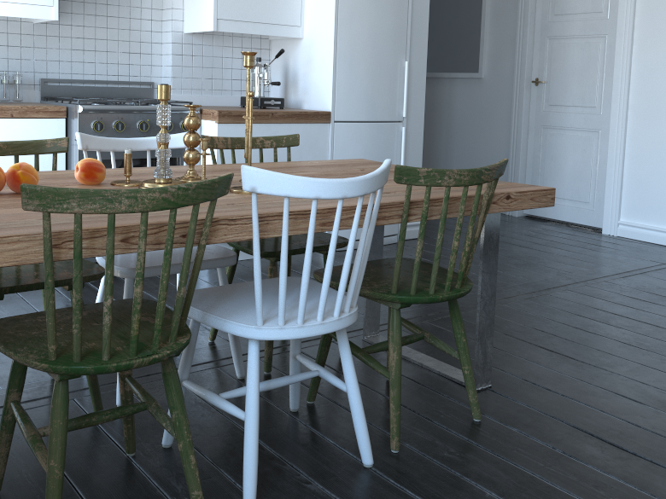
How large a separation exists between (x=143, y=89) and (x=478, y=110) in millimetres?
3118

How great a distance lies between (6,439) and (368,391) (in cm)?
118

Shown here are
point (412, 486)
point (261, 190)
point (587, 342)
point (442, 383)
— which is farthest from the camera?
point (587, 342)

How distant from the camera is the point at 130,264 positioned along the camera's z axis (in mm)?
2414

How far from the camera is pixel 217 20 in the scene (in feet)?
14.1

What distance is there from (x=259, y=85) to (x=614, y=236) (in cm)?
285

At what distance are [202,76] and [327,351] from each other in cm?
279

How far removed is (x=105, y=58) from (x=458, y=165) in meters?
3.45

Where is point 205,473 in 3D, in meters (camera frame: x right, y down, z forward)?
(-0.34, 0.59, 2.06)

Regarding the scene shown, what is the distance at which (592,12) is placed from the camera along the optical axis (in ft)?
18.3

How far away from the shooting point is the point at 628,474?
7.06ft

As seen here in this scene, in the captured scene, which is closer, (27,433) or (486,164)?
(27,433)

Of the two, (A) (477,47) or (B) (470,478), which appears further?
(A) (477,47)

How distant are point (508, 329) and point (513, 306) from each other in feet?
1.23

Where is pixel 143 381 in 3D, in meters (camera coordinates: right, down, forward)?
(-0.65, 0.45, 2.64)

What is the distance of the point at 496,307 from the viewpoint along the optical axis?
3671 millimetres

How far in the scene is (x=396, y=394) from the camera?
7.26 ft

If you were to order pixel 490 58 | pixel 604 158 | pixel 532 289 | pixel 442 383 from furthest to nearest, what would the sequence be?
pixel 490 58
pixel 604 158
pixel 532 289
pixel 442 383

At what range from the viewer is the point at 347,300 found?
1.98 meters

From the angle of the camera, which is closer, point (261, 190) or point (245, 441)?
point (261, 190)

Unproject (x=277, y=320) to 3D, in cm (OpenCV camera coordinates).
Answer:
(-14, 17, 191)

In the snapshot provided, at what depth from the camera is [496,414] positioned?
249cm

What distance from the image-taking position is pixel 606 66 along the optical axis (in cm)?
555
